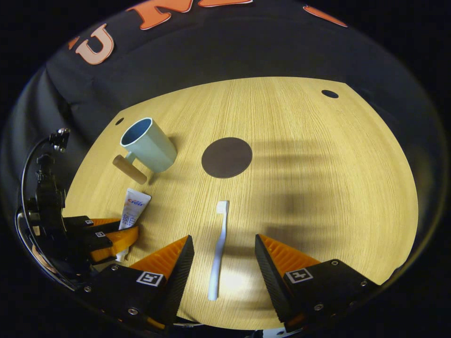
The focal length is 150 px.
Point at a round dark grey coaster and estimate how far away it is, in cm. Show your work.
Position in the image: (228, 153)
Opposite edges: (201, 157), (251, 157)
Span in pixels = 251 - 201 = 50 px
Actual span: about 9.3 cm
Depth = focal length * actual span / span in pixels = 150 * 9.3 / 50 = 27.9 cm
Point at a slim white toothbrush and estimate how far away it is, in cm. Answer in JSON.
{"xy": [223, 203], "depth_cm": 22.2}
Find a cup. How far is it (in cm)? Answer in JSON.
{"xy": [146, 142], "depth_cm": 23.1}
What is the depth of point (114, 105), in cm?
59.5
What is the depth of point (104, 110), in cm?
57.0
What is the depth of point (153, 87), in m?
0.50
